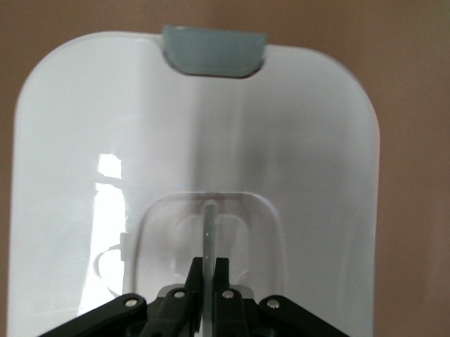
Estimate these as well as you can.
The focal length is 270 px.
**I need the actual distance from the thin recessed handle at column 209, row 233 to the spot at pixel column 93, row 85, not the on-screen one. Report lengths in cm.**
13.3

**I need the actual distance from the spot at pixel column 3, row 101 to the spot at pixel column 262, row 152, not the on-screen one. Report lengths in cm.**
29.4

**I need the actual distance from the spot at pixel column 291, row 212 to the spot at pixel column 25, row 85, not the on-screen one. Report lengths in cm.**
21.5

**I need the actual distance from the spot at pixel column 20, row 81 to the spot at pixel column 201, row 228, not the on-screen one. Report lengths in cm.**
27.5

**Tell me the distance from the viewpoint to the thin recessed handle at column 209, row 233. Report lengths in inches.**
6.8

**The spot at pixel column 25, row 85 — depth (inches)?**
7.1

